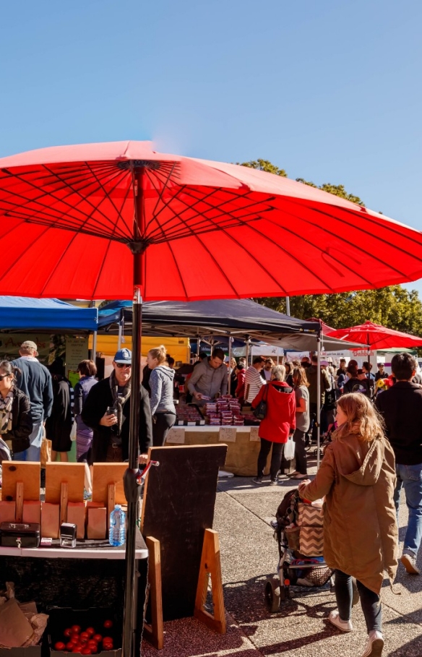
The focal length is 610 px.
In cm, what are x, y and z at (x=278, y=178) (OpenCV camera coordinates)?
(25, -55, 224)

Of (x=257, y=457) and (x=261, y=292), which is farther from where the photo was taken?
(x=257, y=457)

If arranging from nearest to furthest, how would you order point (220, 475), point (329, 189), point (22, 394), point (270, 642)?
point (270, 642)
point (22, 394)
point (220, 475)
point (329, 189)

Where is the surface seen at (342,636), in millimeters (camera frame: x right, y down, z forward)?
(891, 2080, 4117)

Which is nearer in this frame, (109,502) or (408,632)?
(109,502)

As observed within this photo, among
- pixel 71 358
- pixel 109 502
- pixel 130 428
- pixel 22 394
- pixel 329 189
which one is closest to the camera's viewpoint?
pixel 130 428

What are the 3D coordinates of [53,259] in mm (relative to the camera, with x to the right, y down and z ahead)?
(-908, -396, 3520)

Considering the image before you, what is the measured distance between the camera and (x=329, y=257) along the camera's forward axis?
3.04m

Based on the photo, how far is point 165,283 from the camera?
146 inches

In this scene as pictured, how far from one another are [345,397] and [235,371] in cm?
1215

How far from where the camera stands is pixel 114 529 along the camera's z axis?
3.30 metres

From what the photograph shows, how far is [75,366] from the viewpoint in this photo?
13.1m

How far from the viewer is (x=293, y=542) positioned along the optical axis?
461 centimetres

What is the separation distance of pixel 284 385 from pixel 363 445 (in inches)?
205

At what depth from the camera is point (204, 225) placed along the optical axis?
112 inches

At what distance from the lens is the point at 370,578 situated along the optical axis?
3760mm

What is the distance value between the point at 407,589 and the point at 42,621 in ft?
9.89

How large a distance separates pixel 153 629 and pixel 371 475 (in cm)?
170

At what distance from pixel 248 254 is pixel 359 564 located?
6.81 feet

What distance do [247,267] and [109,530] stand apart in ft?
5.37

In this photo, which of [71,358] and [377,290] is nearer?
[71,358]

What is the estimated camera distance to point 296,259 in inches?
124

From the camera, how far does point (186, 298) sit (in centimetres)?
376
